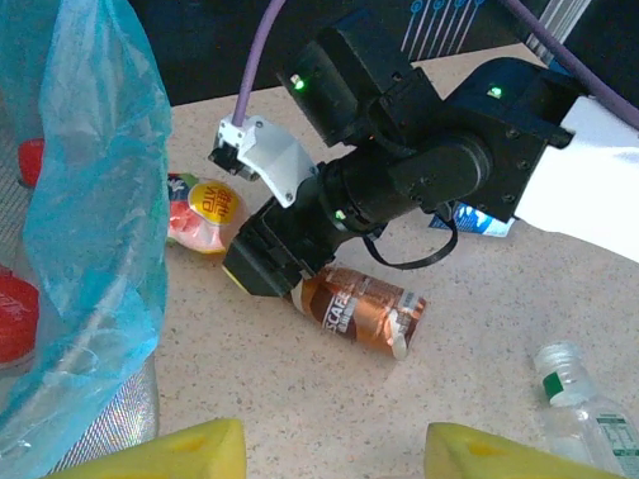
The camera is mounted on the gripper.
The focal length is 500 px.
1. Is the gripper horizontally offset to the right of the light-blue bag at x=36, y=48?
Yep
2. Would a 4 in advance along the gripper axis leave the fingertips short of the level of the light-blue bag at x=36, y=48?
Yep
